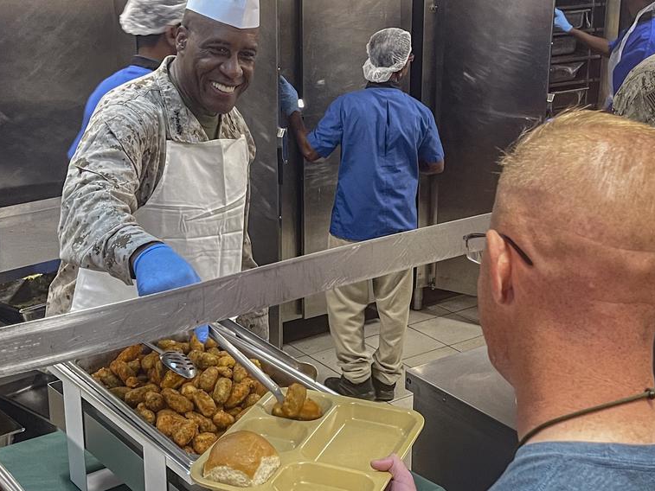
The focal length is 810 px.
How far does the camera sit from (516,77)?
434 cm

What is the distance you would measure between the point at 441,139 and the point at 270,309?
4.92 ft

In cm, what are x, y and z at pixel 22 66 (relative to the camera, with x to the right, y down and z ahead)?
(-130, -77, 349)

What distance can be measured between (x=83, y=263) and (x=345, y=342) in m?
2.36

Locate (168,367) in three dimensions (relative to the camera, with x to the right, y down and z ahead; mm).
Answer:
(-334, 257, 1710)

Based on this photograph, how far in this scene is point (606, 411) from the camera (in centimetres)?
89

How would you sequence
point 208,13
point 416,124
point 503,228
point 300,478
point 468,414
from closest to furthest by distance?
1. point 503,228
2. point 300,478
3. point 468,414
4. point 208,13
5. point 416,124

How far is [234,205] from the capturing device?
7.94ft

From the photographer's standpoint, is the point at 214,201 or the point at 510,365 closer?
the point at 510,365

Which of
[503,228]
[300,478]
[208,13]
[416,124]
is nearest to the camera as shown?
[503,228]

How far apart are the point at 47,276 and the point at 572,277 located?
104 inches

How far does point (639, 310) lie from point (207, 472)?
2.53ft

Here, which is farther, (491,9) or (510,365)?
(491,9)

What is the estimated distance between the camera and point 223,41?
229 centimetres

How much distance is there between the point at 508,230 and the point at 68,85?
312 cm

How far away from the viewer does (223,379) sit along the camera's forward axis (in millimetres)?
1684

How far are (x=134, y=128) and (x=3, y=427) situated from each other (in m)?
1.14

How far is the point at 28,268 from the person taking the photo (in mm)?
2709

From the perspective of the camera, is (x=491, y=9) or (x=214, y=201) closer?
(x=214, y=201)

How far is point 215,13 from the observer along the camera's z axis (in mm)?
2280

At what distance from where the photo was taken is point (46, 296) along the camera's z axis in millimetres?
3146

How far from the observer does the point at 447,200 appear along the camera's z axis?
471cm

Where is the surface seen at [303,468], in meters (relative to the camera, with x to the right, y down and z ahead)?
(-0.04, 0.39, 1.42)
